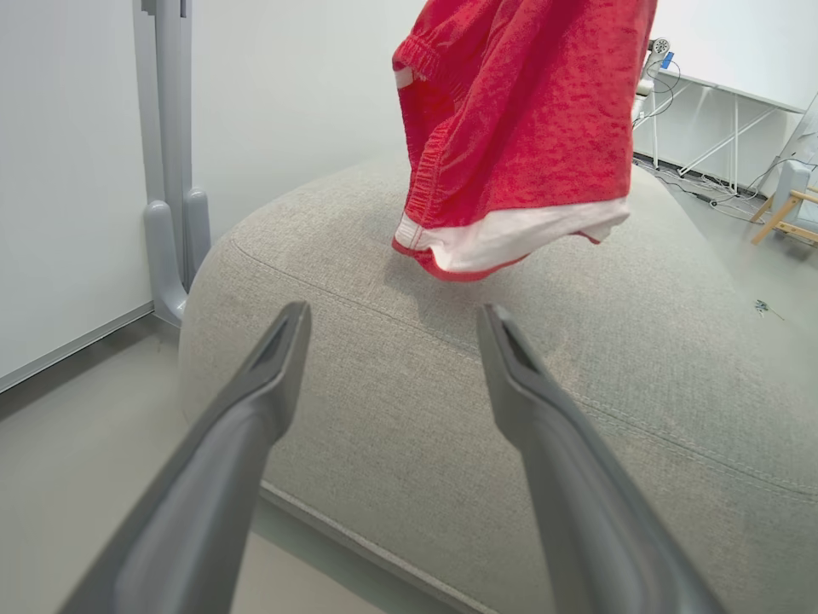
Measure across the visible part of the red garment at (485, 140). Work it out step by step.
Physical span: about 14.3 cm
Opposite edges: (406, 140), (630, 140)
Apparent span = 630 - 406 = 224 px
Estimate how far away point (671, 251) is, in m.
0.462
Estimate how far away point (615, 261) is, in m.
0.392
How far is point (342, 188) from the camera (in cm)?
43.1
